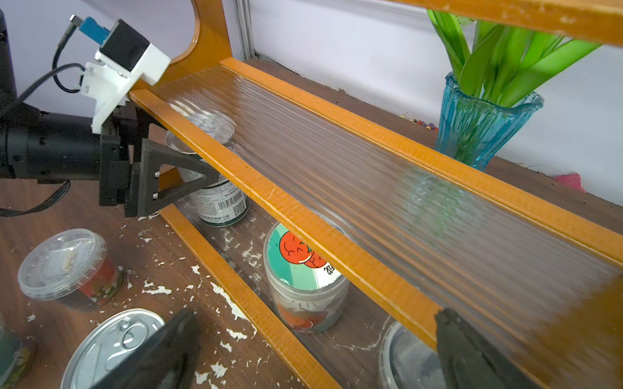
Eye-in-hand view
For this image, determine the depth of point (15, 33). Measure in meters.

Approximately 0.458 meters.

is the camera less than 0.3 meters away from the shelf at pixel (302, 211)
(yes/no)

yes

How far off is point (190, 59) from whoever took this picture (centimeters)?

About 33.8 centimeters from the camera.

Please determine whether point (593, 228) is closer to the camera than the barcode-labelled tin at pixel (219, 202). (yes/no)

yes

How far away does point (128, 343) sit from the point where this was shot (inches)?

Roughly 8.8 inches.

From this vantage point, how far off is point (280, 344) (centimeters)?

Maybe 25.6 centimeters.

